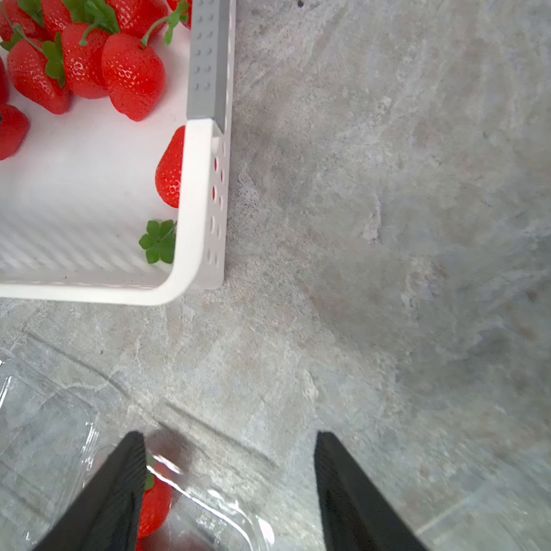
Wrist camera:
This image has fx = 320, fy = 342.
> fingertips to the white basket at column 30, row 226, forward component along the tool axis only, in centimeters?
About 16.1 centimeters.
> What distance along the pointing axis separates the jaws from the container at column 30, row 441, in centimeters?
About 8.3 centimeters.
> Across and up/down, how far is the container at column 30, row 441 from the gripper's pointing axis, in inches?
Left 5.6 inches, then down 4.4 inches.
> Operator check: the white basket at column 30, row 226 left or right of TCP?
Left.
